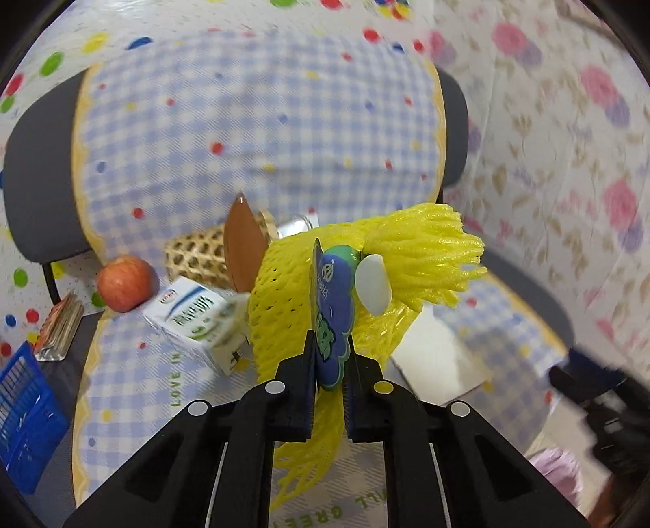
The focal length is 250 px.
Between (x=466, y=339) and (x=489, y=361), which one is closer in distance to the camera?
(x=489, y=361)

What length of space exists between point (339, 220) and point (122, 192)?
318 millimetres

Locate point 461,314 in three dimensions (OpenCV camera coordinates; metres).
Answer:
(0.166, 0.047, 0.276)

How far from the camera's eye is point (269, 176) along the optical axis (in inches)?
11.73

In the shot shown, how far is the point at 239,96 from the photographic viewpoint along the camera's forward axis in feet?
0.752

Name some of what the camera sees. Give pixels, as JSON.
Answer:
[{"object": "yellow foam net", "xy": [284, 284]}]

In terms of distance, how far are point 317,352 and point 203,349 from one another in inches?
4.62

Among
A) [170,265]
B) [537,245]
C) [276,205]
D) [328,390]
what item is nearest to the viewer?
[328,390]

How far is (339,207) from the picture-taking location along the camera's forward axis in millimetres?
373

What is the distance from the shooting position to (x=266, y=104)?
0.818 feet

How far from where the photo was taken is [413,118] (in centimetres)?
33.6

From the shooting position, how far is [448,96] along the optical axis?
0.339 meters

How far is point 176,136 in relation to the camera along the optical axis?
0.218 meters

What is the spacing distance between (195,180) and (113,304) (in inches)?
7.49

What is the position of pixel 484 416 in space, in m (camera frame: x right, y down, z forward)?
(0.142, 0.125, 0.167)

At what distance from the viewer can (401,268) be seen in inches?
3.22

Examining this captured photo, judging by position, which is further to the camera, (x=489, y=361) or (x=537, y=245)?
(x=537, y=245)

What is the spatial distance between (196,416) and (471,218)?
73.8cm
